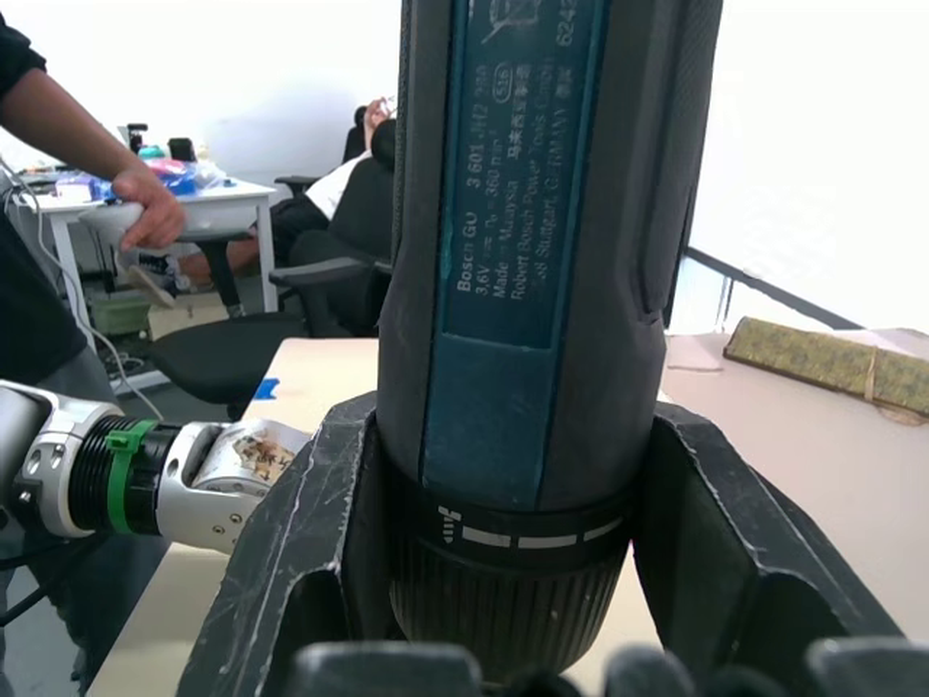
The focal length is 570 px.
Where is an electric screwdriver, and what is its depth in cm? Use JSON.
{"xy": [553, 124], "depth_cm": 5.8}
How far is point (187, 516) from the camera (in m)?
0.26
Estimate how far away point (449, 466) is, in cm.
6.9
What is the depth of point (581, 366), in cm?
6.3
